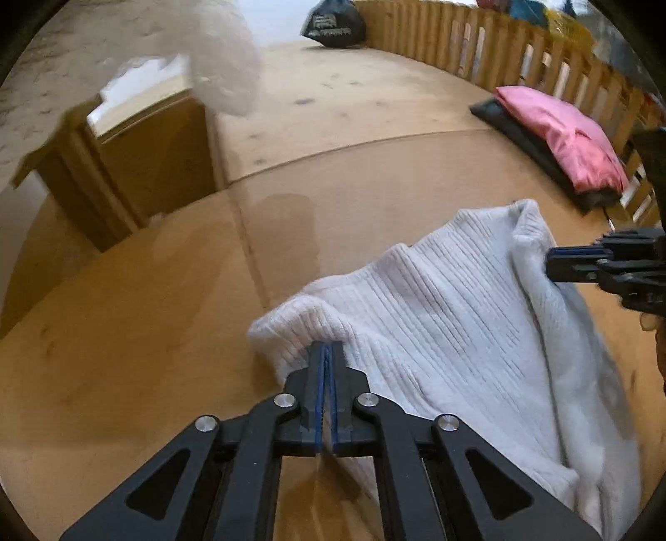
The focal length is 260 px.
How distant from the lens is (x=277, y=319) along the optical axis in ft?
0.39

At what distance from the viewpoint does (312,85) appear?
1.436 ft

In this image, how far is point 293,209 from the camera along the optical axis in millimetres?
205

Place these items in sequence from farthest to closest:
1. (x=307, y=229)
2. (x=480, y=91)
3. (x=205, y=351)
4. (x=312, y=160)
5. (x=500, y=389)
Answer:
(x=480, y=91) → (x=312, y=160) → (x=307, y=229) → (x=205, y=351) → (x=500, y=389)

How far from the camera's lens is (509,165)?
0.829 feet

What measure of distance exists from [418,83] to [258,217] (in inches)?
23.59

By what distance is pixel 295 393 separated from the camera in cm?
7.9

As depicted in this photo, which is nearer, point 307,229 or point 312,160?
point 307,229

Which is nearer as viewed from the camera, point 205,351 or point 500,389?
point 500,389

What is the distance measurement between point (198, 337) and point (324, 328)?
0.09 meters

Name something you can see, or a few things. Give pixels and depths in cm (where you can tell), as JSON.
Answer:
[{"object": "wooden table", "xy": [124, 333], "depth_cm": 14.9}, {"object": "wooden chair", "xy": [145, 153]}, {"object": "black garment", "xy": [520, 141], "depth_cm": 27.2}, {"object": "pink garment", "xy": [561, 133]}, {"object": "white sweater", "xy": [437, 316], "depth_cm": 13.9}, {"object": "black bag", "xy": [333, 23]}]

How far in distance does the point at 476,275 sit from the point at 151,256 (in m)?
0.26

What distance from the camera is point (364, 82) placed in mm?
448

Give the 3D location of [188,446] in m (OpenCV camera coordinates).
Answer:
(-0.038, 0.044, 0.051)

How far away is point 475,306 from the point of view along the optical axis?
14.3cm

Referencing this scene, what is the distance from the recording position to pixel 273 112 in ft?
1.13

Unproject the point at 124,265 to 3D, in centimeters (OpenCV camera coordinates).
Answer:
(-19.5, -1.7, 18.4)

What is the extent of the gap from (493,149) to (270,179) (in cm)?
31.2
